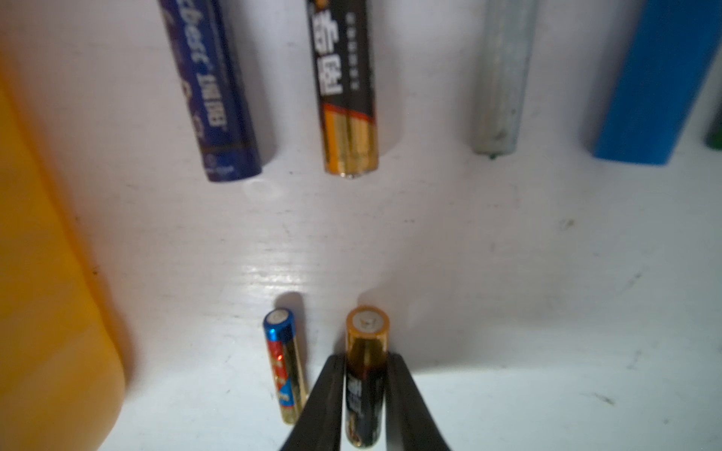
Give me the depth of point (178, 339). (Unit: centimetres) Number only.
9.3
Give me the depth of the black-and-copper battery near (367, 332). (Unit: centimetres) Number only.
7.9
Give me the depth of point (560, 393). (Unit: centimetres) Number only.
9.8
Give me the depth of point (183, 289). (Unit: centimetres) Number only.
8.5
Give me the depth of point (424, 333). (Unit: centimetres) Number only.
9.0
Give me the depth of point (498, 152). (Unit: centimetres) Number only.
6.1
